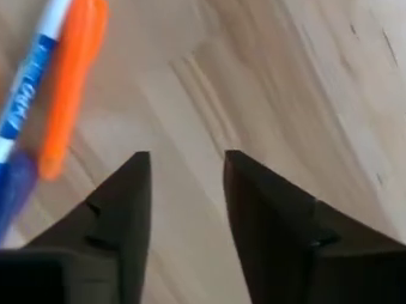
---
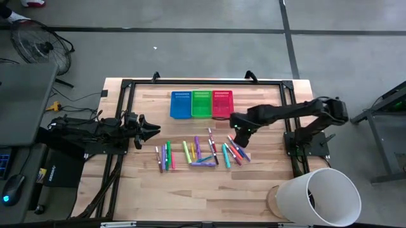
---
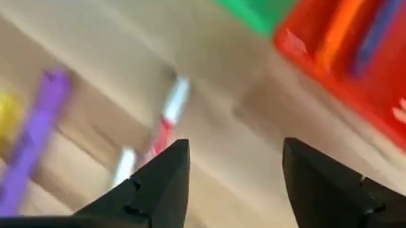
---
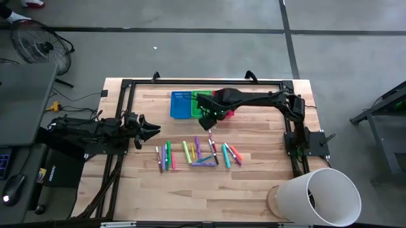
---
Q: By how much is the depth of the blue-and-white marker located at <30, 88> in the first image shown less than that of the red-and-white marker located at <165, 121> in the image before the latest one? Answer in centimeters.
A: 3.6
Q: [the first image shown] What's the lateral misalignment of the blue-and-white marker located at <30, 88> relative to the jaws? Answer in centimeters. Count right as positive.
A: -6.4
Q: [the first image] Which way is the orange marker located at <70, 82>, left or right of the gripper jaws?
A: left
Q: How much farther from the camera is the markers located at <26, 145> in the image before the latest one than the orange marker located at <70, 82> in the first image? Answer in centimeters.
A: 3.4
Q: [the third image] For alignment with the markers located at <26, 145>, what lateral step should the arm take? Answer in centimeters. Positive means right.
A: -13.3
